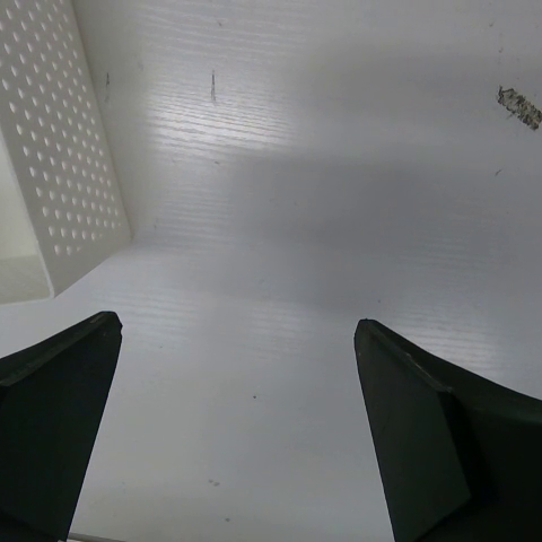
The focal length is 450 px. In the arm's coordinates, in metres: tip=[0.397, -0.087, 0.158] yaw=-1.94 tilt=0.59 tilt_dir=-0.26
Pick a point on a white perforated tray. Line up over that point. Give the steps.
White perforated tray: at (8, 209)
Going straight down, the gripper lands at: (260, 236)
Offset right in the picture ≈ -0.170 m
Offset up in the picture ≈ 0.015 m
Picture right, in the arm's axes = (cos(yaw), sin(yaw)) = (cos(-1.94), sin(-1.94)) = (-0.361, -0.933)
Picture up, in the arm's axes = (-sin(yaw), cos(yaw)) = (0.933, -0.361)
Move = offset right * picture right + offset up * picture up = -0.170 * (-0.361, -0.933) + 0.015 * (0.933, -0.361) = (0.075, 0.153) m
Target = tip + move = (0.397, -0.087) + (0.075, 0.153) = (0.472, 0.066) m
Length of the move = sqrt(0.075^2 + 0.153^2) = 0.170 m
Already lined up (within 0.02 m)? 0.170 >= 0.02, so no
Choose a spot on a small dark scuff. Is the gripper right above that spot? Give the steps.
Small dark scuff: at (513, 101)
Going straight down, the gripper lands at: (260, 236)
Offset right in the picture ≈ 0.140 m
Offset up in the picture ≈ 0.083 m
Picture right, in the arm's axes = (cos(yaw), sin(yaw)) = (cos(-1.94), sin(-1.94)) = (-0.361, -0.933)
Picture up, in the arm's axes = (-sin(yaw), cos(yaw)) = (0.933, -0.361)
Move = offset right * picture right + offset up * picture up = 0.140 * (-0.361, -0.933) + 0.083 * (0.933, -0.361) = (0.027, -0.161) m
Target = tip + move = (0.397, -0.087) + (0.027, -0.161) = (0.424, -0.248) m
Length of the move = sqrt(0.027^2 + (-0.161)^2) = 0.163 m
Lined up (within 0.02 m)? 0.163 >= 0.02, so no
